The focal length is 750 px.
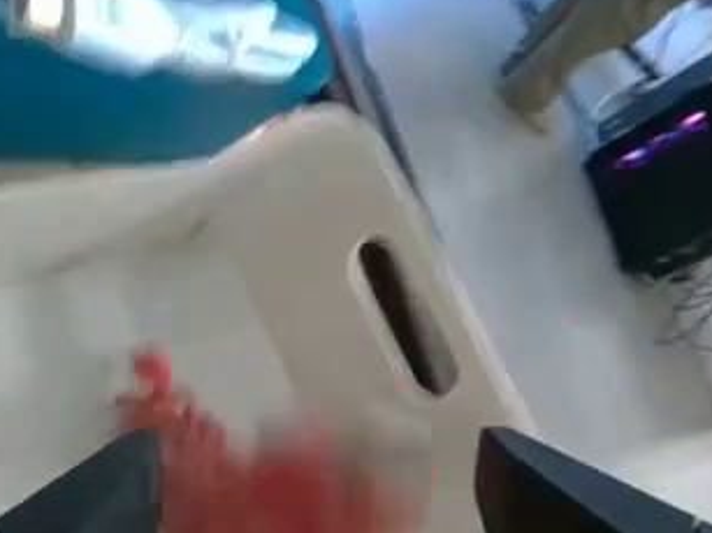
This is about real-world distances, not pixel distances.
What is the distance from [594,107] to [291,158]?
120.93 inches

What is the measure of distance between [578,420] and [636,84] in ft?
6.09

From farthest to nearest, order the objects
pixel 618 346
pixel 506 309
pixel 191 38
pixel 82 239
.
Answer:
1. pixel 618 346
2. pixel 506 309
3. pixel 82 239
4. pixel 191 38

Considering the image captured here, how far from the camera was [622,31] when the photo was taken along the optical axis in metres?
2.29

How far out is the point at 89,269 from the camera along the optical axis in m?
0.24

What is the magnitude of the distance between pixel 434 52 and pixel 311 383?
2.27m

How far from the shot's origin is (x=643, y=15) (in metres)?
2.21

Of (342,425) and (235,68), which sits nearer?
(235,68)

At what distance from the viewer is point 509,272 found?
215.6 cm

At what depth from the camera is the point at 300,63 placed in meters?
0.25

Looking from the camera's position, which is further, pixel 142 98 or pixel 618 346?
pixel 618 346

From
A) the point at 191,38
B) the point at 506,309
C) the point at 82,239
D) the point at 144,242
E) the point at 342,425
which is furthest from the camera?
the point at 506,309

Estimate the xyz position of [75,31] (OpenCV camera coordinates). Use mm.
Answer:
(-59, -49, 155)

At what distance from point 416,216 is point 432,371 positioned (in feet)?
0.17

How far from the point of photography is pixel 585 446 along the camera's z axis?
2.05 metres

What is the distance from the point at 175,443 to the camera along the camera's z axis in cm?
22.0

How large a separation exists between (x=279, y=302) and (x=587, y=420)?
1997mm

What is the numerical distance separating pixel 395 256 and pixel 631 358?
92.50 inches

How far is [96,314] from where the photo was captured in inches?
9.17

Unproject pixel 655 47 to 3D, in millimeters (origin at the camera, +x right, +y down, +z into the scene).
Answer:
(1217, -896, 3362)

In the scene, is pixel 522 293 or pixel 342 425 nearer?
pixel 342 425

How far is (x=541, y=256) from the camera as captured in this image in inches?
91.45

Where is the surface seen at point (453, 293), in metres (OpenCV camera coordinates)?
(0.030, 0.009, 0.246)
